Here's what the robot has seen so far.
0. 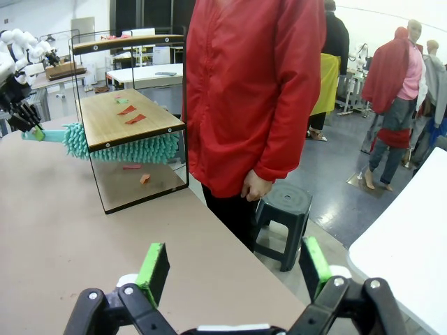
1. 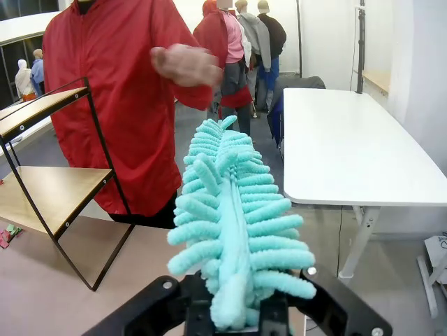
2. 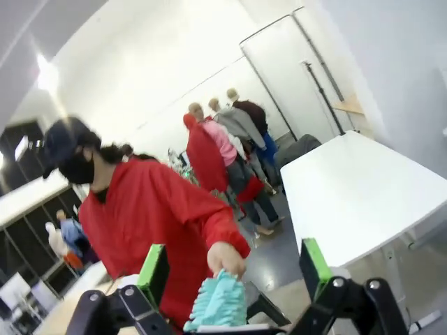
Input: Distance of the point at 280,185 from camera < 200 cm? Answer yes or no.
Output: no
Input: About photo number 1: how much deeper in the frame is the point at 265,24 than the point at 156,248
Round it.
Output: approximately 229 cm
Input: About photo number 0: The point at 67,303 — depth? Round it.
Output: approximately 31 cm
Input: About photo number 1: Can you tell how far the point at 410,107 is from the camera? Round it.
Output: approximately 106 cm
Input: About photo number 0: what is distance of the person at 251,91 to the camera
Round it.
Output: approximately 57 cm
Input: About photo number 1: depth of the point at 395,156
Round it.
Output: approximately 74 cm
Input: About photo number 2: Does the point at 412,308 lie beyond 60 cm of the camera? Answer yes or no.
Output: yes
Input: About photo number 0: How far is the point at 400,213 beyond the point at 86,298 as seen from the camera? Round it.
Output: approximately 46 cm
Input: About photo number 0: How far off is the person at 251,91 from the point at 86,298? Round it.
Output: approximately 56 cm
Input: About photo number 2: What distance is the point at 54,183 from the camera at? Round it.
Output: approximately 578 cm
